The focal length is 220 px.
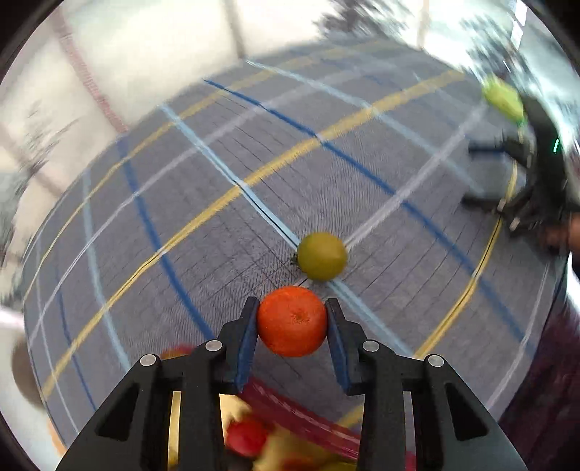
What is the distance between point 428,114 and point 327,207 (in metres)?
0.246

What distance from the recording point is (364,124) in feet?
0.785

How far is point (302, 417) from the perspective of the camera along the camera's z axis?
112 millimetres

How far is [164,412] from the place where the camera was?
1.92 inches

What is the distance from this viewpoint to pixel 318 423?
111 mm

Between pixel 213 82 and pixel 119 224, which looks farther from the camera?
pixel 213 82

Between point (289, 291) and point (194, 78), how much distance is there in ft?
2.701

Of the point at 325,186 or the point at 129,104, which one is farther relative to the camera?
the point at 129,104

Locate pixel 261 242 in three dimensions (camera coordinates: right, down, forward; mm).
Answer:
(-25, -2, 189)

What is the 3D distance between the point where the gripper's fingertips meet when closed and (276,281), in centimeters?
4.7

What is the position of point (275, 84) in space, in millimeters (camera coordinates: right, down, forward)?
(-26, -265, 298)

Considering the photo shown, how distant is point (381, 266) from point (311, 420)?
0.129 metres

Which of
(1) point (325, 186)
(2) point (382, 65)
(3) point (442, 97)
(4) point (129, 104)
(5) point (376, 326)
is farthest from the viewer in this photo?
(4) point (129, 104)

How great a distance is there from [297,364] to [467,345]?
0.491 ft

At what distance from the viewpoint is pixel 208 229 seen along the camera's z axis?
200 millimetres

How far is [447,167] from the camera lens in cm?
20.6

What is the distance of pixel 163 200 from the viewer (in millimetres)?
221

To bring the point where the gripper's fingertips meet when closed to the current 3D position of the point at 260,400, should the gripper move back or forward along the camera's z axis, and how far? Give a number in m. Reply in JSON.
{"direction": "back", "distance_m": 0.021}

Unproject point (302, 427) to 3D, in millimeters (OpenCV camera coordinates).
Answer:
(7, 104, 95)

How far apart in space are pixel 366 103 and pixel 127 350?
16.66 inches

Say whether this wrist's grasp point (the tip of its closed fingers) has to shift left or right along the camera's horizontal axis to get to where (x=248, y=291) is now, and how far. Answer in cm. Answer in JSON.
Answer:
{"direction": "left", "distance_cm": 3.4}

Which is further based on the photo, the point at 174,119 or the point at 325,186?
the point at 174,119

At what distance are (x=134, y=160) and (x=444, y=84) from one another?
61.3 centimetres

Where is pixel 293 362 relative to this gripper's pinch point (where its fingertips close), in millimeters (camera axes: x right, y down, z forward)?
(2, 53, 20)

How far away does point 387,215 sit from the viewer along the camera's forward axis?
0.616 ft

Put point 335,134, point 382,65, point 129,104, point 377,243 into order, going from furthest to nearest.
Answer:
1. point 129,104
2. point 382,65
3. point 335,134
4. point 377,243

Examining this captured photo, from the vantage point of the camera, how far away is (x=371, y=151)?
0.721ft
